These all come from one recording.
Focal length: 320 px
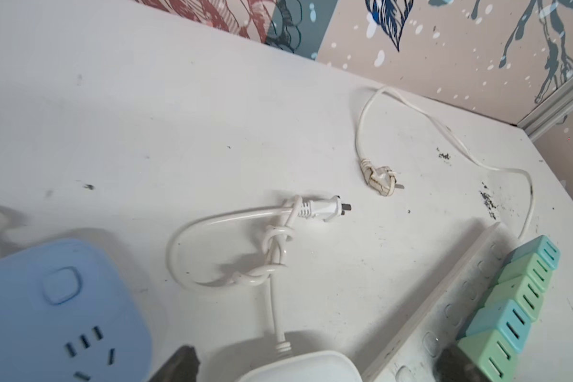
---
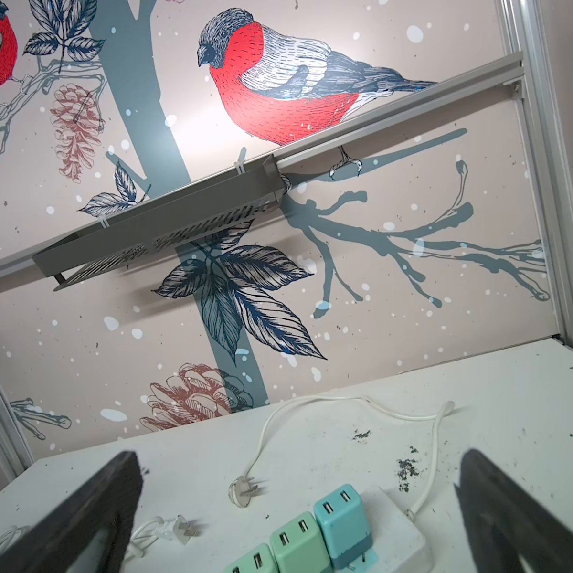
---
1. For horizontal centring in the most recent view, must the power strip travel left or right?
Left
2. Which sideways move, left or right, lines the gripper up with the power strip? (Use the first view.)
Right
